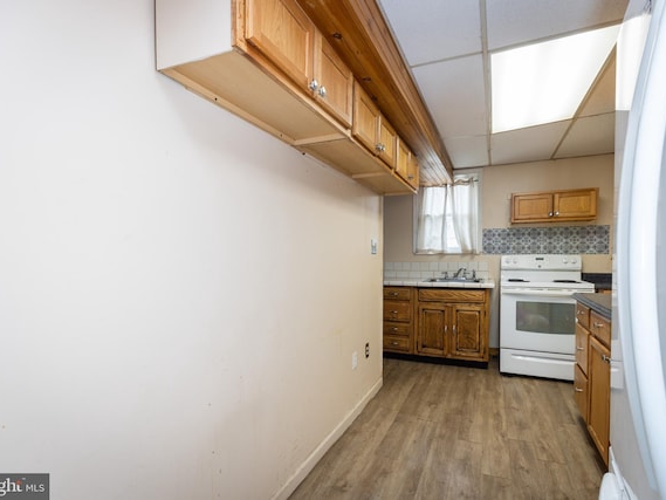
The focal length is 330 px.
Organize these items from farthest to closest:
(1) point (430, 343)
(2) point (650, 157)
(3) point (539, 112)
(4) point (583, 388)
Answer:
(1) point (430, 343) > (3) point (539, 112) > (4) point (583, 388) > (2) point (650, 157)

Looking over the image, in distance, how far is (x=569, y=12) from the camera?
1391mm

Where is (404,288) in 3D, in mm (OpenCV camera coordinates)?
(802, 430, 3605)

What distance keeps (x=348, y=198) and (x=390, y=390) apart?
1.75 meters

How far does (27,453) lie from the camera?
71 cm

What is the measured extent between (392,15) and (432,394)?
8.78ft

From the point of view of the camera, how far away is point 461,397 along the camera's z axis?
8.74 feet

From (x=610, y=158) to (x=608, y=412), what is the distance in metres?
2.92

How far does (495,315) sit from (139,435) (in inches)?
148

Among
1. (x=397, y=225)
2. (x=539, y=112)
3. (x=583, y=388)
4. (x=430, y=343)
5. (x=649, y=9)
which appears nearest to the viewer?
(x=649, y=9)

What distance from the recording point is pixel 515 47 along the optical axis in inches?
64.5

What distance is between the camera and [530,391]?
9.04ft

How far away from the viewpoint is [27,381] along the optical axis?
72 cm

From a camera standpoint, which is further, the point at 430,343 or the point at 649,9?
the point at 430,343

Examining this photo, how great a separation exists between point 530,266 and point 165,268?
3746mm

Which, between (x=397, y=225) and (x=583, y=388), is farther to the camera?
(x=397, y=225)

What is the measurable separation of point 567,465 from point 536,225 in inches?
99.7

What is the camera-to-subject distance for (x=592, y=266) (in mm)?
3393

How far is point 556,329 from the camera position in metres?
2.93

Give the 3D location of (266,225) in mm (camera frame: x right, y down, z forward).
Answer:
(-290, -108, 1437)

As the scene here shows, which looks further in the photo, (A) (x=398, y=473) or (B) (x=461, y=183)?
(B) (x=461, y=183)

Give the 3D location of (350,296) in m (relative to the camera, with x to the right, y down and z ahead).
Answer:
(0.13, 0.33, 2.30)

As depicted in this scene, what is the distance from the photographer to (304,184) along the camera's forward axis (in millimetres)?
1722
